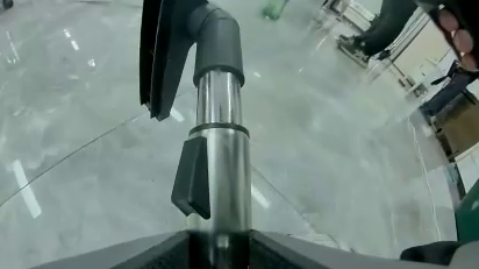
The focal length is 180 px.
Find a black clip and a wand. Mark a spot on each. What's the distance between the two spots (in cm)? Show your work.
Black clip: at (194, 179), depth ≈ 9.8 cm
Wand: at (222, 156), depth ≈ 10.3 cm
Difference across the image ≈ 2.1 cm
Depth difference = 10.3 - 9.8 = 0.5 cm
Straight-line distance = sqrt(difference across the image^2 + depth difference^2) = sqrt(2.1^2 + 0.5^2) = 2.2 cm
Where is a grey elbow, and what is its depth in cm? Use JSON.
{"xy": [217, 51], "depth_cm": 11.2}
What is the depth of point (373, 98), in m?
0.726
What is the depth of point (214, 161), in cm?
10.2
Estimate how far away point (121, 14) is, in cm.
41.2
